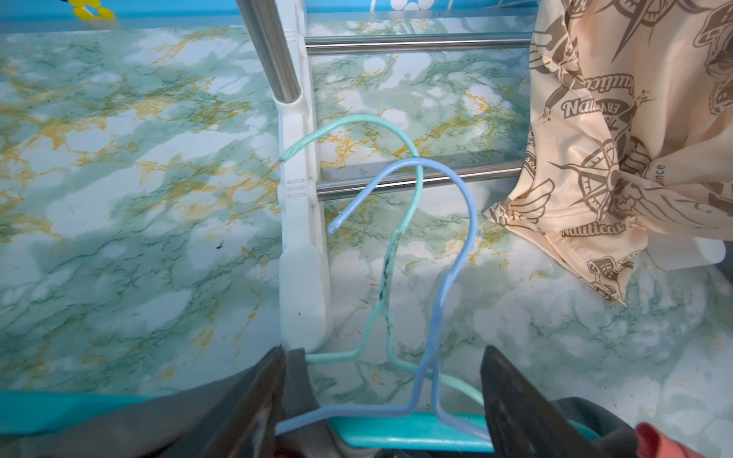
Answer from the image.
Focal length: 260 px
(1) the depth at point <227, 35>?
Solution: About 30.2 centimetres.
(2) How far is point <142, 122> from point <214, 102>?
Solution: About 7.0 centimetres.
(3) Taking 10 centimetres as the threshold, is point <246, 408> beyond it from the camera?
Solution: No.
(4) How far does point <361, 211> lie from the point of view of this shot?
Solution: About 26.1 centimetres.
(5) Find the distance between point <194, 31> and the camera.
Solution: About 29.8 centimetres.
